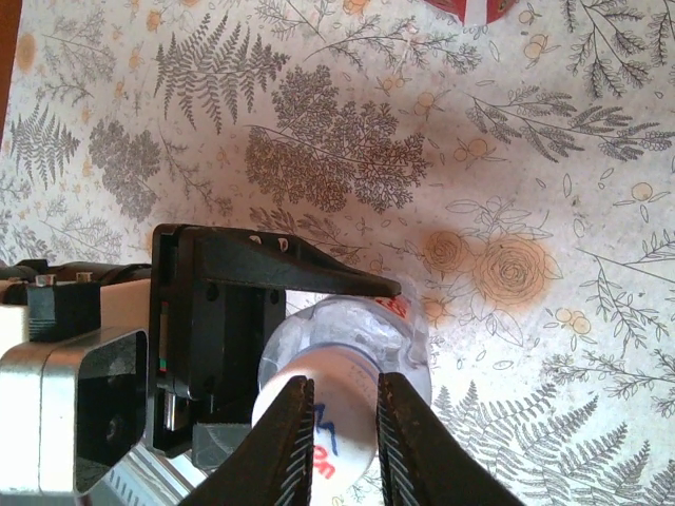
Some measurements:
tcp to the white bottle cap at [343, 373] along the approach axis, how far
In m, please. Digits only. 0.006
